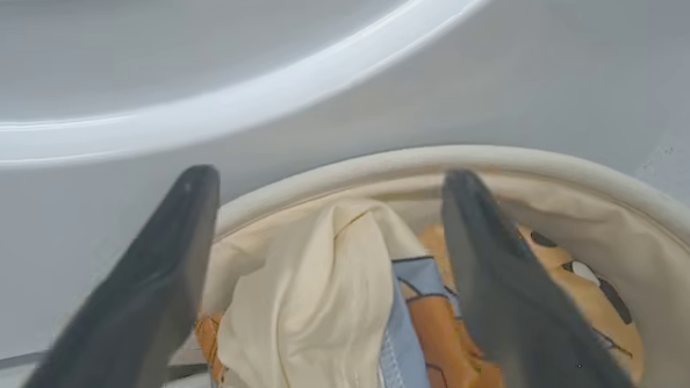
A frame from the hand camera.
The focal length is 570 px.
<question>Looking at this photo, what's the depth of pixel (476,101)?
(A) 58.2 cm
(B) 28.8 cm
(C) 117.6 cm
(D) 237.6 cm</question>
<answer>B</answer>
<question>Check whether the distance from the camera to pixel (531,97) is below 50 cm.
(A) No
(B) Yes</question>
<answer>B</answer>
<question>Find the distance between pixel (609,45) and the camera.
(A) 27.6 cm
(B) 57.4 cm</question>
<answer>A</answer>
